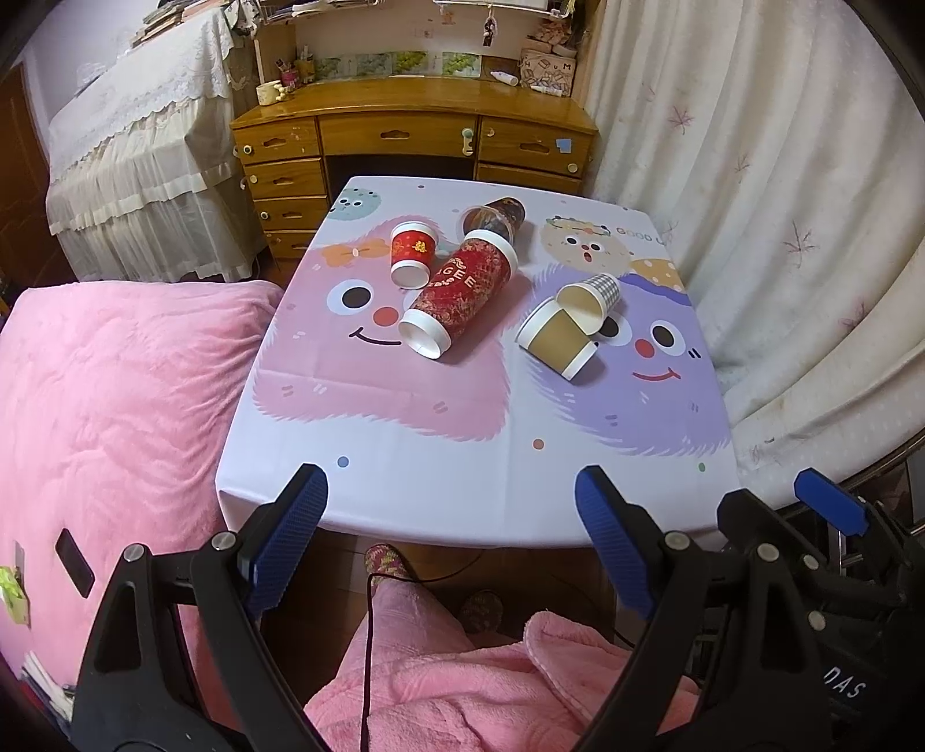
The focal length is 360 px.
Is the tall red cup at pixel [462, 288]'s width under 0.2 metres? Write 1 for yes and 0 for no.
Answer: 1
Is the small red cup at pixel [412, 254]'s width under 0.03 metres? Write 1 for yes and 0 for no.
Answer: 0
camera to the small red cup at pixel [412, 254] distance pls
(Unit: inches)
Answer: 18.5 inches
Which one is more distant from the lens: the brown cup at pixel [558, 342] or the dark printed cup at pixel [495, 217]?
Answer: The dark printed cup
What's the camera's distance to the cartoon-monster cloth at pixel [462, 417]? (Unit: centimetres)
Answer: 40.7 centimetres
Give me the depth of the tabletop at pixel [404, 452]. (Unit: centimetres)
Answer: 38.1 centimetres
